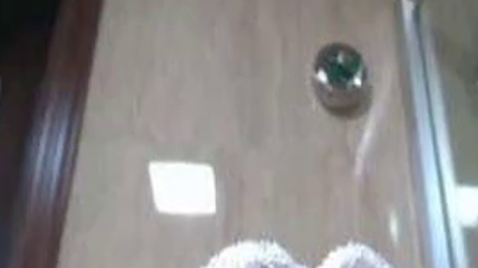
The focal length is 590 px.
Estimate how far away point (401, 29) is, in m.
0.984
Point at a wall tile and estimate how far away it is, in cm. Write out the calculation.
Position in the image: (185, 186)
Endpoints: (150, 188), (216, 188)
Size in pixels = 216 - 150 = 66 px
Physical size ≈ 9.6 cm
Distance = focal length × physical size / size in pixels = 590 × 9.6 / 66 = 85.8 cm
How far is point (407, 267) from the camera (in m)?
0.813
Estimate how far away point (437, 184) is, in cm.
84.0
